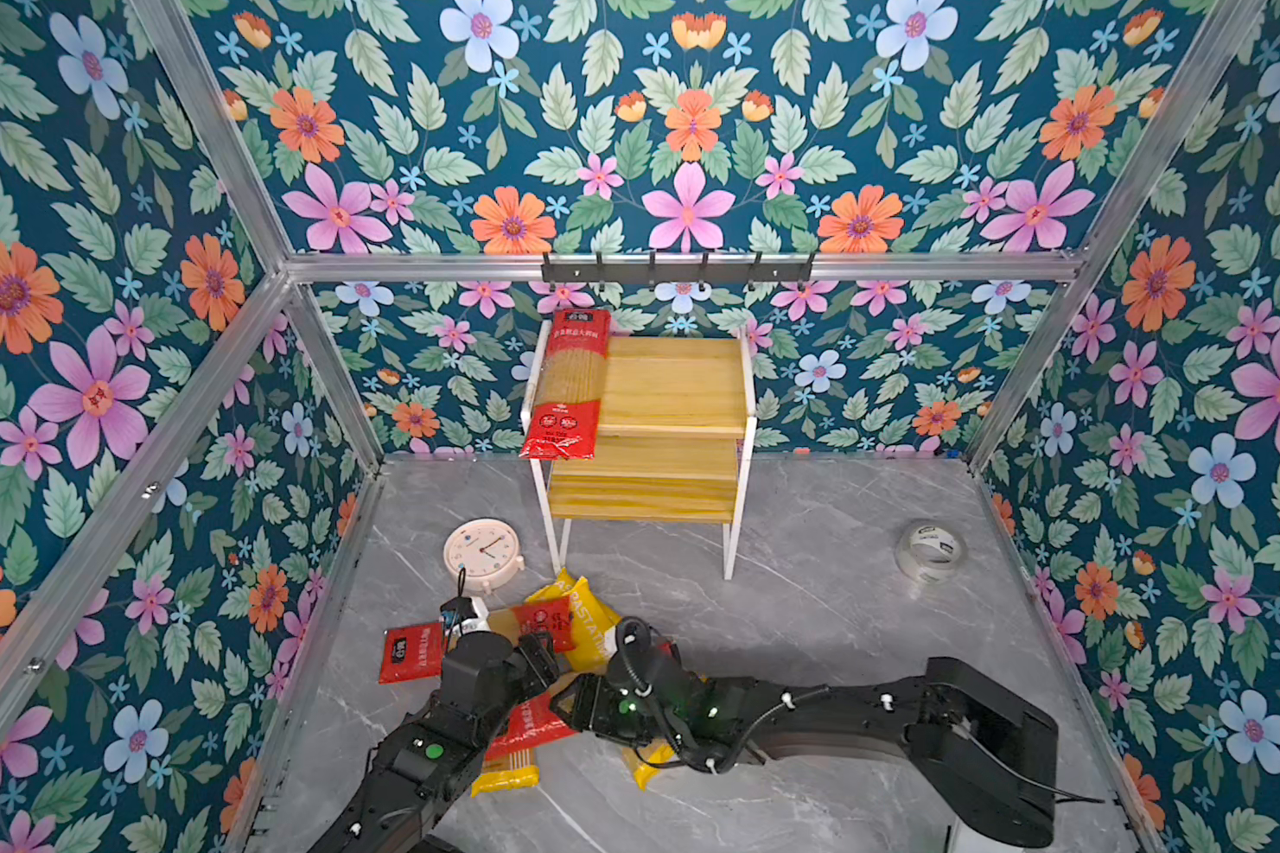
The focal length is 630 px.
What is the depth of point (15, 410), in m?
0.57
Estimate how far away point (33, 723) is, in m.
0.60
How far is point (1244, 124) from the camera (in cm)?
71.6
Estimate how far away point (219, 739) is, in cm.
85.0
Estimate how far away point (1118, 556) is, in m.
0.92
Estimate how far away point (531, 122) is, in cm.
80.9
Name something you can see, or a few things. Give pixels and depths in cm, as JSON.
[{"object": "black hook rail", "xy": [600, 272], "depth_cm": 93.6}]
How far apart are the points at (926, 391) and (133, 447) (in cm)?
118.6
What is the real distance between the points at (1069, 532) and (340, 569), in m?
1.23
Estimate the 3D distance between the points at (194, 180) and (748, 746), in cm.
94.3
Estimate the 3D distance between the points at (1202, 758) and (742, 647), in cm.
58.2
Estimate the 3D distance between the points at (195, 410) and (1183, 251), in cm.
123.2
